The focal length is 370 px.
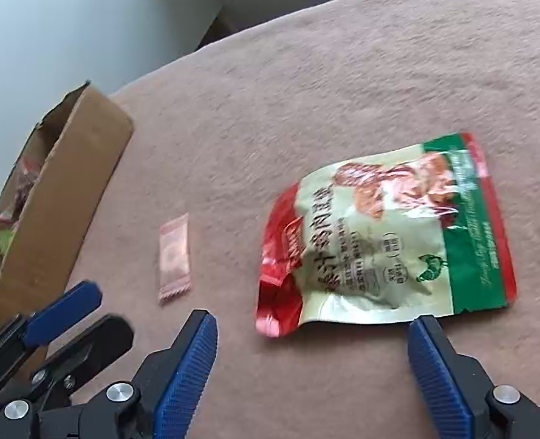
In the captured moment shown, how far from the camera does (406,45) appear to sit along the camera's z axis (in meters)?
0.171

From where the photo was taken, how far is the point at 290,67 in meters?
0.219

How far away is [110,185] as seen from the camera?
293 mm

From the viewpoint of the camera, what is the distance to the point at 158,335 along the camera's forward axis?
17.7 cm

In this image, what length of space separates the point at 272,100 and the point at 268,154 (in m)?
0.042

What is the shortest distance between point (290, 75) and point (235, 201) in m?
0.086

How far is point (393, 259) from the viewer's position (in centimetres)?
11.5

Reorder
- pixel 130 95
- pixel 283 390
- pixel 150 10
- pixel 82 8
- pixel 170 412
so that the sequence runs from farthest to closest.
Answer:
pixel 150 10, pixel 82 8, pixel 130 95, pixel 283 390, pixel 170 412

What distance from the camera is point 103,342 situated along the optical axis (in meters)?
0.136

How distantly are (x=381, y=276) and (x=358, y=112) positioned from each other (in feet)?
0.291

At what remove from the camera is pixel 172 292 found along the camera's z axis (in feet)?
0.610

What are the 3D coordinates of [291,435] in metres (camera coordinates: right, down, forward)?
(0.006, 0.075, 0.115)

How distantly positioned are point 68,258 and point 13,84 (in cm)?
32.0

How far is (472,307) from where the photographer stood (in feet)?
0.326

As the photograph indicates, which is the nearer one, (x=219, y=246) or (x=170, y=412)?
(x=170, y=412)

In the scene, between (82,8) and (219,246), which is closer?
(219,246)

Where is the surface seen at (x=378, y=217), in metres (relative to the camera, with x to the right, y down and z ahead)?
(0.036, -0.001, 0.122)

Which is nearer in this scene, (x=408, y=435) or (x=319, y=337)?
(x=408, y=435)

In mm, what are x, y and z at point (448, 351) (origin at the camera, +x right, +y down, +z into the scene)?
(45, 34, 84)

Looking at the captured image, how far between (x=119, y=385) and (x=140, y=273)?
0.456ft

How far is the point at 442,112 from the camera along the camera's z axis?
141 millimetres

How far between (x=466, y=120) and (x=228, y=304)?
0.419ft

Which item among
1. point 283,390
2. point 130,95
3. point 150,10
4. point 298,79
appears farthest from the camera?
point 150,10
